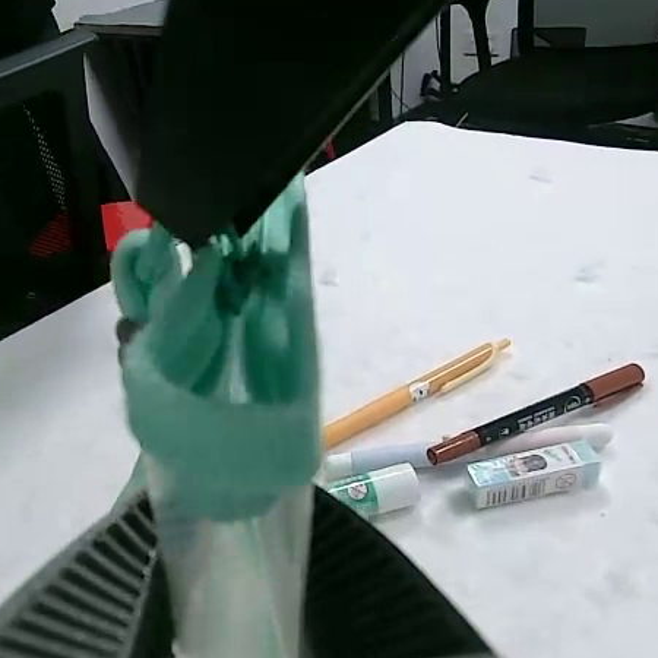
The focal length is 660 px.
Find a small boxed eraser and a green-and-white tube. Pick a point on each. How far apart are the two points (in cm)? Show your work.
Small boxed eraser: pixel (534, 474), depth ≈ 29.5 cm
Green-and-white tube: pixel (375, 493), depth ≈ 30.6 cm
Difference across the image ≈ 7.0 cm
Depth difference = 30.6 - 29.5 = 1.1 cm
Total distance = √(difference across the image² + depth difference²) = √(7.0² + 1.1²) = 7.1 cm
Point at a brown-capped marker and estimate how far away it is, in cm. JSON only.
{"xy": [535, 416], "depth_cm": 32.0}
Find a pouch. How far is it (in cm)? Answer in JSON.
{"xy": [221, 418], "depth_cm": 9.6}
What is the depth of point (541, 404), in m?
0.322
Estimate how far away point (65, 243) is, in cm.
62.3
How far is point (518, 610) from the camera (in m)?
0.257
